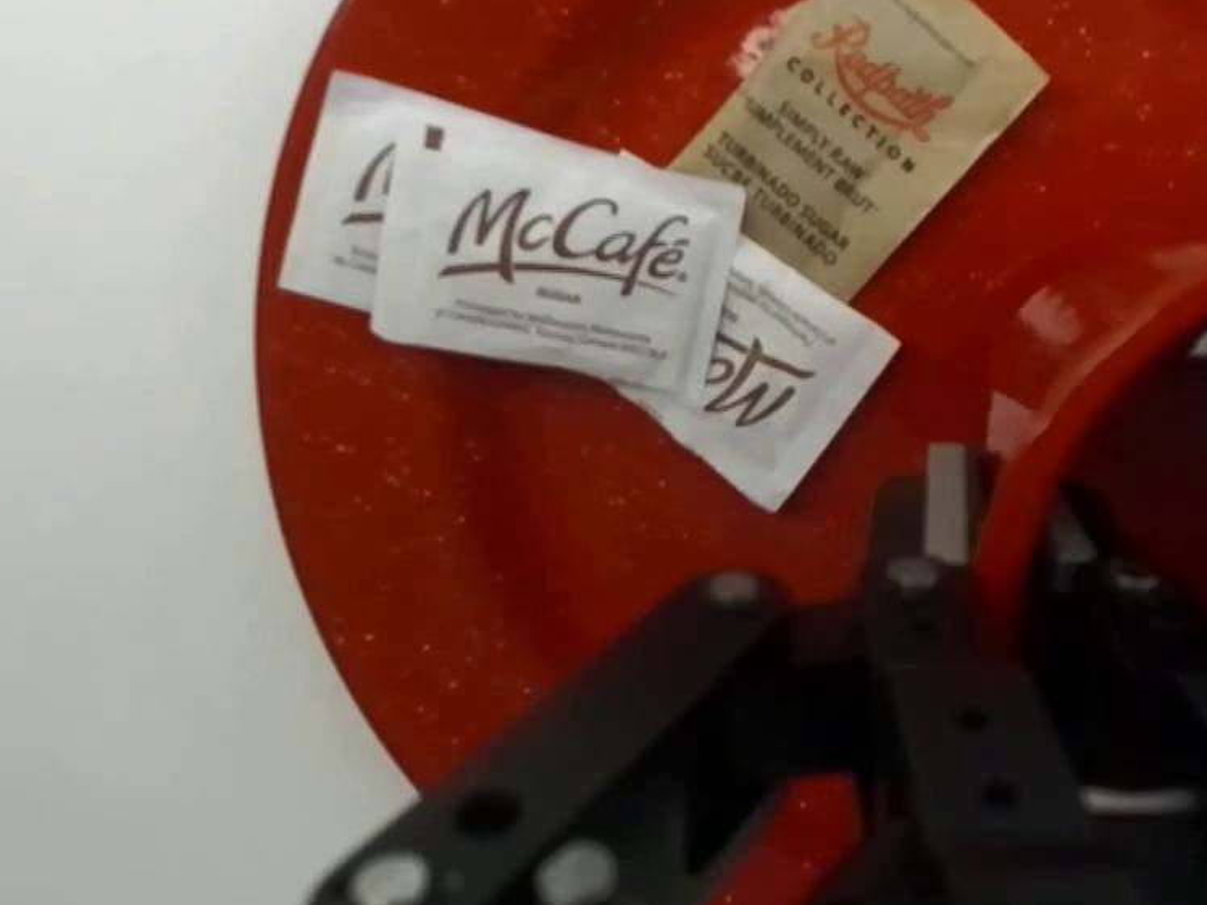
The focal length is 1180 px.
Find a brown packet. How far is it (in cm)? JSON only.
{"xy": [872, 126], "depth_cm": 21.7}
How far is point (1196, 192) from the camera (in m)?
0.217
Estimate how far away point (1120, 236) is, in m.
0.220
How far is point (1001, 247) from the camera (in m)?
0.223
